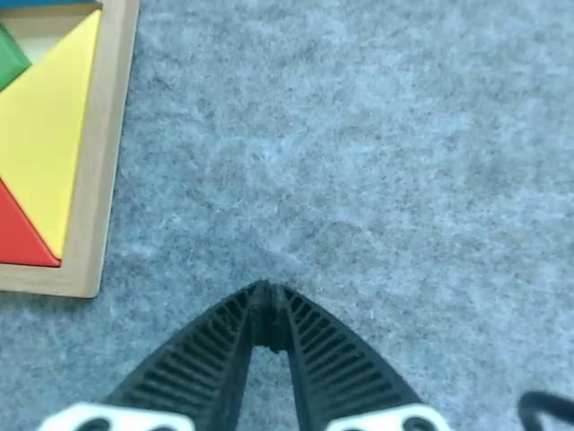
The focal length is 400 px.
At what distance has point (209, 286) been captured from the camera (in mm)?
139

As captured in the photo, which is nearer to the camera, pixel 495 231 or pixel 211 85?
pixel 495 231

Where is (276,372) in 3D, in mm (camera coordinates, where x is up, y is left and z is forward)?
(-51, 7, 132)

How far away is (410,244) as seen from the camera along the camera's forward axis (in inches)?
5.20

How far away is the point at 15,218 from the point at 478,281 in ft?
0.52

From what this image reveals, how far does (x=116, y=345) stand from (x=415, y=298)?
0.338 feet

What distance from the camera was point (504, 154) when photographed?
0.433 ft

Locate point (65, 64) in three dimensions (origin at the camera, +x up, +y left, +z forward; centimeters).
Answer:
(5.6, 8.5, 15.0)

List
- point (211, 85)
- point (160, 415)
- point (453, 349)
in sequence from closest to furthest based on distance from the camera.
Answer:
point (160, 415), point (453, 349), point (211, 85)

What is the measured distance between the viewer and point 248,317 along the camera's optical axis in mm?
110

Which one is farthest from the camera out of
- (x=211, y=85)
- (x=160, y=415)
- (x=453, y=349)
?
(x=211, y=85)

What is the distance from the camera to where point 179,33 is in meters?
0.16

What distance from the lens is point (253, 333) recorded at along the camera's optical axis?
0.12 metres

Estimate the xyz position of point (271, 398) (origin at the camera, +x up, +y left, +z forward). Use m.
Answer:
(-0.059, 0.008, 0.131)

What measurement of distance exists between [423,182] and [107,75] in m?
0.12

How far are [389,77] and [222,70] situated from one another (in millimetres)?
61

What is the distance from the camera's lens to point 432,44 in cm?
14.1

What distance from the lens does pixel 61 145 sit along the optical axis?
5.70 inches

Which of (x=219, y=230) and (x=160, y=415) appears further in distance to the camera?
(x=219, y=230)

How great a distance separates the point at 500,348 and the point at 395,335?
0.03 meters

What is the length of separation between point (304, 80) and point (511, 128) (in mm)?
72

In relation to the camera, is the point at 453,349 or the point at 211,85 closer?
the point at 453,349

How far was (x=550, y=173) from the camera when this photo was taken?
0.13m
